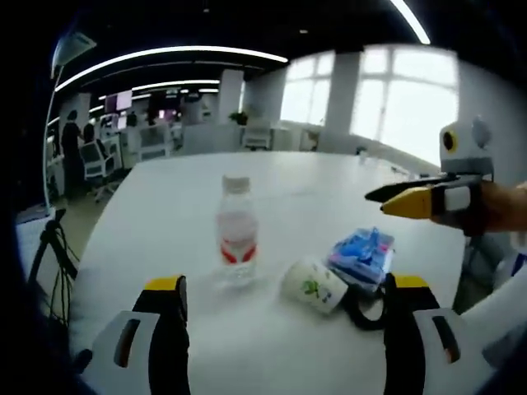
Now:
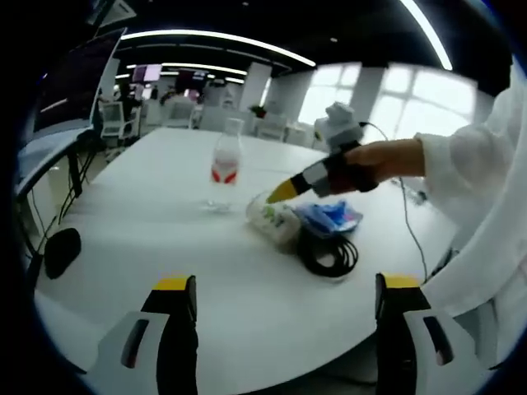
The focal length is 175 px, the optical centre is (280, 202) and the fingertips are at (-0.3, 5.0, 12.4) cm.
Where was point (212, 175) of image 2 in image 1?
[223, 257]
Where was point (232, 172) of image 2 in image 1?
[250, 247]
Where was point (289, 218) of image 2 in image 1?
[336, 288]
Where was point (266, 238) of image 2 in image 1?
[309, 308]
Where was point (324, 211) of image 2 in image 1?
[363, 259]
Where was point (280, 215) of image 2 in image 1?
[325, 288]
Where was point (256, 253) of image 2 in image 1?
[304, 332]
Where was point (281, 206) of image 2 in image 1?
[322, 275]
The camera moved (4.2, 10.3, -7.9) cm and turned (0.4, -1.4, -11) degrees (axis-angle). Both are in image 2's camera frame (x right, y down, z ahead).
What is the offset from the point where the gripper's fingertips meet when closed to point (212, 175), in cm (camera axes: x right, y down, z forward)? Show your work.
In image 1: (223, 257)
Lens distortion: small
With the camera's turn undone = (223, 257) rotated by (-0.4, 1.4, 11) degrees = (218, 246)
Disparity in y = 246 − 175 = 71 px
Pixels from centre = 246 − 202 = 44 px
Depth = (focal length × move down − pixels from centre × move ahead) / disparity = (175 × 10.3 − 44 × (-7.9)) / 71 = (1802.5 − (-347.6)) / 71 = 2150.1 / 71 = 30.3 cm
Right of the camera ≈ -12.5 cm
Down from the camera ≈ -4.9 cm
Offset = (right, down, depth) − fingertips = (-12.5, -4.9, 30.3) − (-0.3, 5.0, 12.4) = (-12.2, -9.9, 17.9) cm
Between the fingers? no
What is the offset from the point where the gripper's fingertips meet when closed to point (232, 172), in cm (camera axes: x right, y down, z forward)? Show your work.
In image 1: (250, 247)
Lens distortion: small
With the camera's turn undone = (250, 247) rotated by (-0.4, 1.4, 11) degrees = (246, 242)
Disparity in y = 242 − 172 = 70 px
Pixels from centre = 242 − 202 = 40 px
Depth = (focal length × move down − pixels from centre × move ahead) / disparity = (175 × 10.3 − 40 × (-7.9)) / 70 = (1802.5 − (-316)) / 70 = 2118.5 / 70 = 30.3 cm
Right of the camera ≈ -8.5 cm
Down from the camera ≈ -5.4 cm
Offset = (right, down, depth) − fingertips = (-8.5, -5.4, 30.3) − (-0.3, 5.0, 12.4) = (-8.2, -10.4, 17.9) cm
Between the fingers? no
